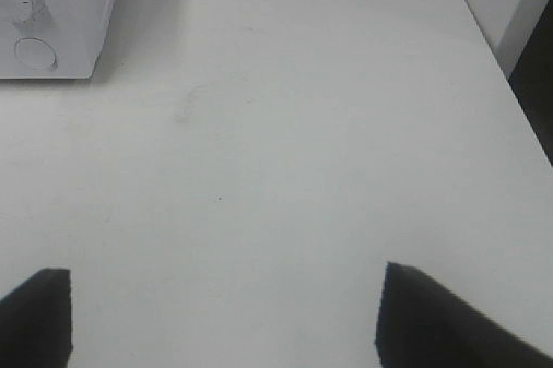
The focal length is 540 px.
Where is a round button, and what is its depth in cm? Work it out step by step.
Pixel: (34, 54)
Endpoints: (15, 54), (55, 54)
Apparent size = 55 − 15 = 40 px
True size ≈ 3.6 cm
Distance from the camera = focal length × true size / apparent size = 540 × 3.6 / 40 = 48.6 cm
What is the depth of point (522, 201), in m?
0.44
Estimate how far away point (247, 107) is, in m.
0.51
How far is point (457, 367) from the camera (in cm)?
8.7
